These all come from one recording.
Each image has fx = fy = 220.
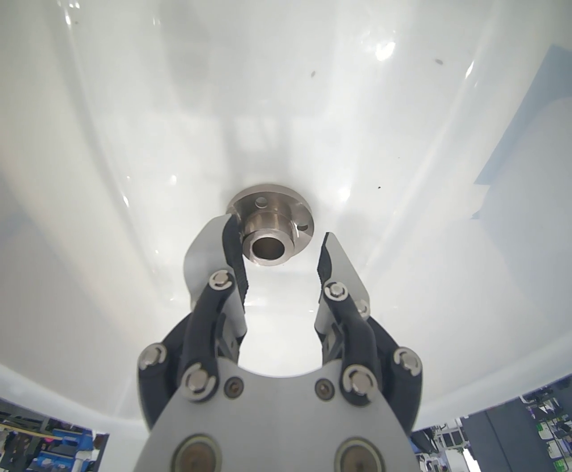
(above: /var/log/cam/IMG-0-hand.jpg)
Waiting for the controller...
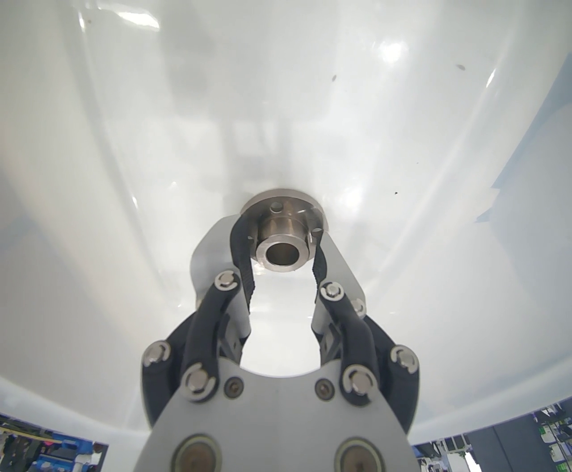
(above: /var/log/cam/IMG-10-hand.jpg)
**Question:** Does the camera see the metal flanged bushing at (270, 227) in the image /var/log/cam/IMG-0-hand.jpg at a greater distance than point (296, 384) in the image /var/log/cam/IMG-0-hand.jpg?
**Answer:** yes

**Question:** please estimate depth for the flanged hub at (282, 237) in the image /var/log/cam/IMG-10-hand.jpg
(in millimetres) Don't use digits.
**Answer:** one hundred twenty-one millimetres

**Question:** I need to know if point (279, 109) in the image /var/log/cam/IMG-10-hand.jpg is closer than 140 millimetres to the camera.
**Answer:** yes

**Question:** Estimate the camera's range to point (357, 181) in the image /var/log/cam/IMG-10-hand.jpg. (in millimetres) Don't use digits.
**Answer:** one hundred fifteen millimetres

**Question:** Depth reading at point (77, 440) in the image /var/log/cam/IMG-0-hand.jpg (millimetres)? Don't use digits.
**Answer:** two thousand one hundred thirty-one millimetres

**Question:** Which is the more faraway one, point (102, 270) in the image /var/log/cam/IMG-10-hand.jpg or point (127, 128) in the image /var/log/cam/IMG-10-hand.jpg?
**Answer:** point (102, 270) in the image /var/log/cam/IMG-10-hand.jpg

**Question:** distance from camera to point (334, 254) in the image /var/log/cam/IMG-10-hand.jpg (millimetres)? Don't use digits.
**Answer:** one hundred twelve millimetres

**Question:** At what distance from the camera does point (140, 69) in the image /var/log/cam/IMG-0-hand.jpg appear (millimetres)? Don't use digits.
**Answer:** eighty-six millimetres

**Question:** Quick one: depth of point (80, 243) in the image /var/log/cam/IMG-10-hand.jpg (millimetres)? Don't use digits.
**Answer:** one hundred forty-five millimetres

